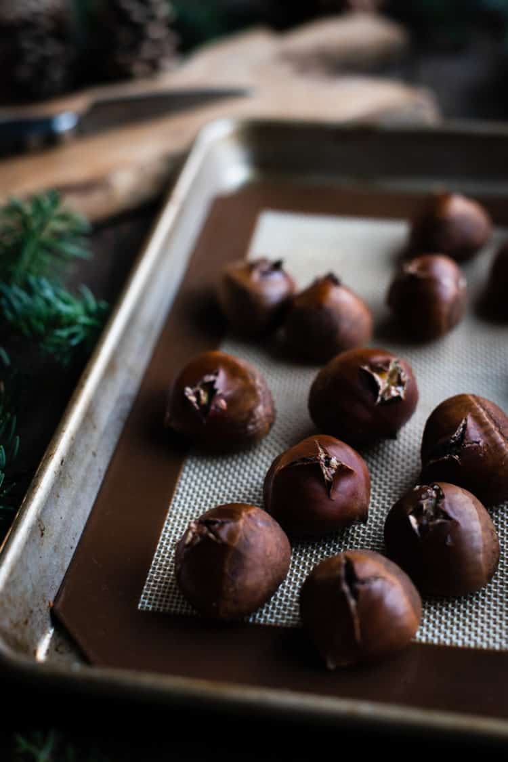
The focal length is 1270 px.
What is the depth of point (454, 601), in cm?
34.3
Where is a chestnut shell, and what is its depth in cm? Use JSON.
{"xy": [231, 561], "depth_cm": 32.8}
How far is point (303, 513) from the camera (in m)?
0.350
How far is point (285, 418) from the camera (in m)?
0.404
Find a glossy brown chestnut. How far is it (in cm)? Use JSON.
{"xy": [360, 608], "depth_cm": 31.7}
